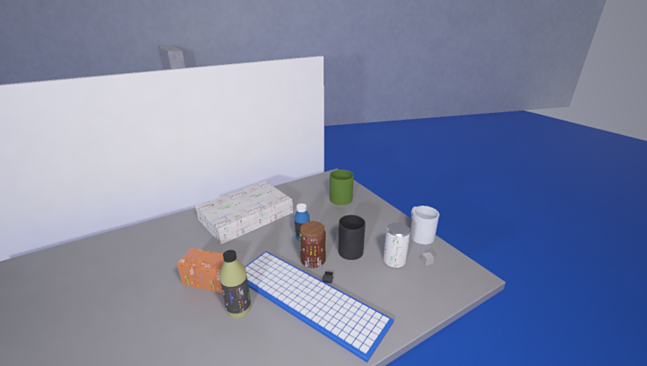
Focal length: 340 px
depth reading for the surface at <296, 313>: 83 centimetres
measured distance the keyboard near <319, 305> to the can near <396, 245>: 27 centimetres
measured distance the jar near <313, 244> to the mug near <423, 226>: 36 centimetres
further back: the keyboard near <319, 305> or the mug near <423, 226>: The mug
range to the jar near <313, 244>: 94 centimetres
